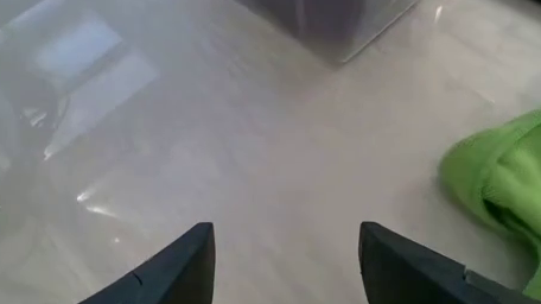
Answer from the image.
Input: how far till the fingertips are even with the lime towel at (534, 172)
[cm] Leave out the unit.
Output: 9.1
Input: Must the jaws be moved left so they line up with the lime towel at (534, 172)?
Output: No
